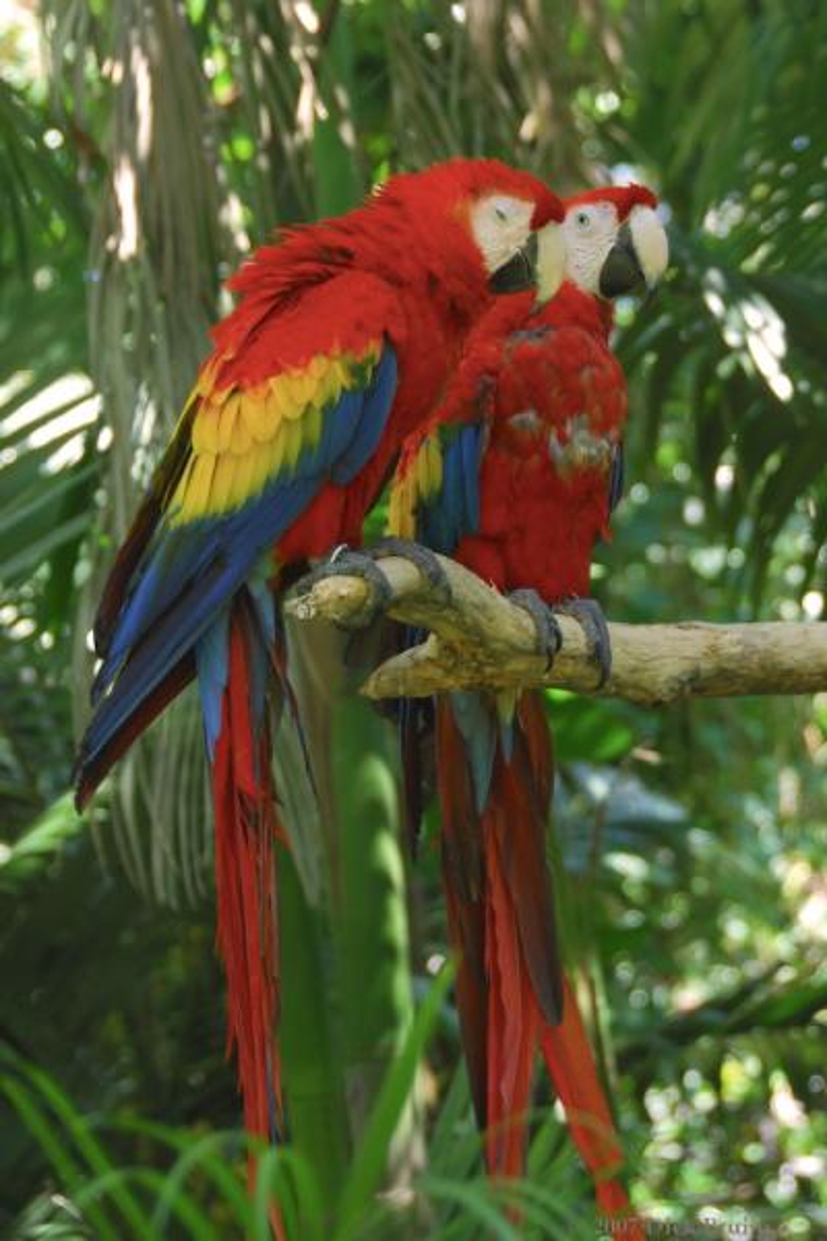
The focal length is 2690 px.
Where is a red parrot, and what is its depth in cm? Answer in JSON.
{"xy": [538, 551], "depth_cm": 217.8}
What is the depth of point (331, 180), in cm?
241.5
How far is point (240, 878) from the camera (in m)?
1.92
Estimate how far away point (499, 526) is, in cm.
217.8
